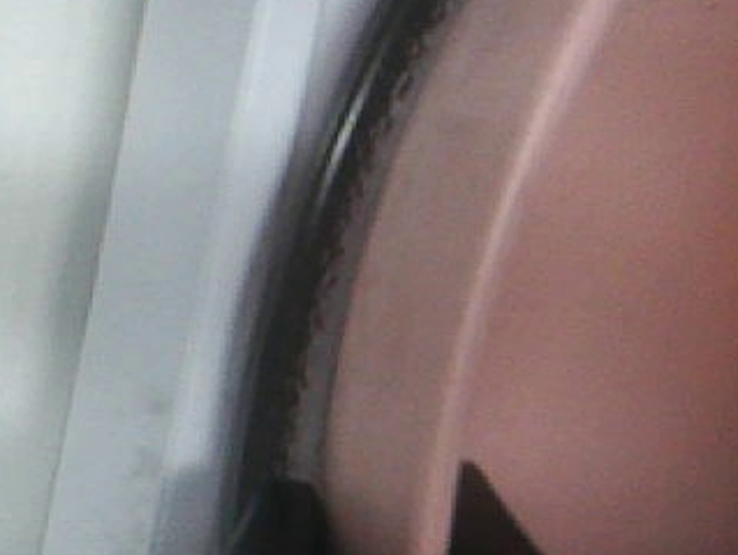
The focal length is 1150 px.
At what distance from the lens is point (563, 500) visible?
150mm

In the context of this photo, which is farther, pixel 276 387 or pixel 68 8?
pixel 68 8

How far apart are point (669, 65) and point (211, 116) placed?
0.197 ft

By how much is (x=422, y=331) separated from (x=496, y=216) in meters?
0.01

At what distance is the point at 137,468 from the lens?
138 mm

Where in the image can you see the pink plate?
(600,206)

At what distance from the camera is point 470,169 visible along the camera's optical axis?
0.328 ft

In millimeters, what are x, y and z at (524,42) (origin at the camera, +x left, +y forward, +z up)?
(-13, 100, 20)

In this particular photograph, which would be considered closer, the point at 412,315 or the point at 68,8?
the point at 412,315

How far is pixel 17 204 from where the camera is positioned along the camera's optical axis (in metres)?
0.17

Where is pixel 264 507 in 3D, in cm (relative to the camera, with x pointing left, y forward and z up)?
(1.0, 10.8, -2.2)

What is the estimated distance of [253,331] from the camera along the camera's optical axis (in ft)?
0.44

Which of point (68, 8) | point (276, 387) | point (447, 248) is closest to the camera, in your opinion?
point (447, 248)

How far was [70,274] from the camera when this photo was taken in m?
0.17

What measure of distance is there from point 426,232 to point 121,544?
0.06m

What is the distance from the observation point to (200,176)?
5.23 inches

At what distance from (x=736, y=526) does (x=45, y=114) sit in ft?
0.37

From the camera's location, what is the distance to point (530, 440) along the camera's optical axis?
147 millimetres
